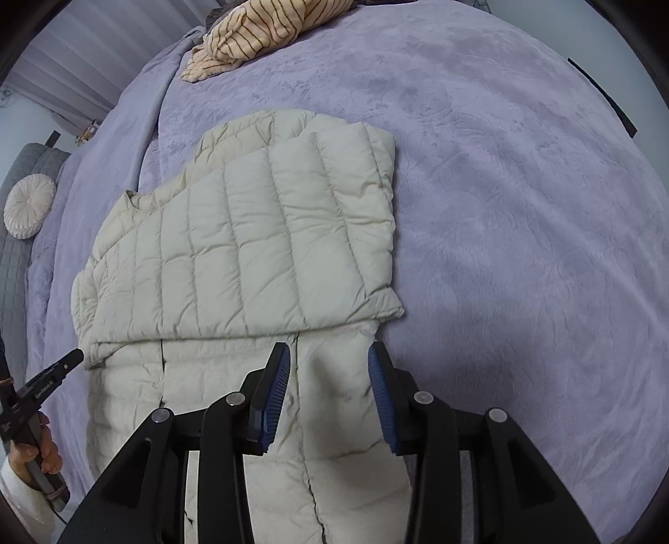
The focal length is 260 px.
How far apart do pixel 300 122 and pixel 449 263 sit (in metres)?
0.18

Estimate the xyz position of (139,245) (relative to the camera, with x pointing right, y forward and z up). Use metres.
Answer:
(-0.203, 0.220, 0.043)

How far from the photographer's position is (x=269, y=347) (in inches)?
6.65

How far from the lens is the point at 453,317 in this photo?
15.1 centimetres

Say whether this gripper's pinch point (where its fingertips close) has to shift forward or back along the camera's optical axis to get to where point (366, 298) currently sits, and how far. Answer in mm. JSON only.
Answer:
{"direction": "forward", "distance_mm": 28}

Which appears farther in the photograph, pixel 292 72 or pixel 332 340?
pixel 292 72

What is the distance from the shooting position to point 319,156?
0.625 ft

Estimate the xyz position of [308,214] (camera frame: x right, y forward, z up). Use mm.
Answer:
(-14, 187, 53)

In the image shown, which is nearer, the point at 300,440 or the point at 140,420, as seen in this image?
the point at 300,440

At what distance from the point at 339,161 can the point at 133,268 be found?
0.754 feet

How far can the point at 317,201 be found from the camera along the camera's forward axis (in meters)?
0.19

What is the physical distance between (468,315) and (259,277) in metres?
0.14

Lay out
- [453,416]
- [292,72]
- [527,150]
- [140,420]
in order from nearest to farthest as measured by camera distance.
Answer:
[453,416] < [527,150] < [140,420] < [292,72]

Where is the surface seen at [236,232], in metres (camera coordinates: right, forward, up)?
(-0.070, 0.186, 0.040)

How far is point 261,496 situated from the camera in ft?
0.44

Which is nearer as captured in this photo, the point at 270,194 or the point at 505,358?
the point at 505,358

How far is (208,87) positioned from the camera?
1.148ft

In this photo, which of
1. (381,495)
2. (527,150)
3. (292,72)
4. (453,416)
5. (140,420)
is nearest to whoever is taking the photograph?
(453,416)

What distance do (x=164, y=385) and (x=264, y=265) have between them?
6.04 inches

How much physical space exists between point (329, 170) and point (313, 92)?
5.83 inches

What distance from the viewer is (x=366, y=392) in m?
0.14

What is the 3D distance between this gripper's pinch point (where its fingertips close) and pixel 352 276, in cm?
5.6

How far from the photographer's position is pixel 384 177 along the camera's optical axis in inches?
6.66

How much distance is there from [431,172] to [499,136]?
7.9 cm

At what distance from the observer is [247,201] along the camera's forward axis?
189 mm

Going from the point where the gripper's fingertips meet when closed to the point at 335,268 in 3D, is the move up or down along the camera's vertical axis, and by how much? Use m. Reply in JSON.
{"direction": "up", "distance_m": 0.048}

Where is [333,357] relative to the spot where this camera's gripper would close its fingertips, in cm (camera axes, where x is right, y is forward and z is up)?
(0.2, 2.1, -0.7)
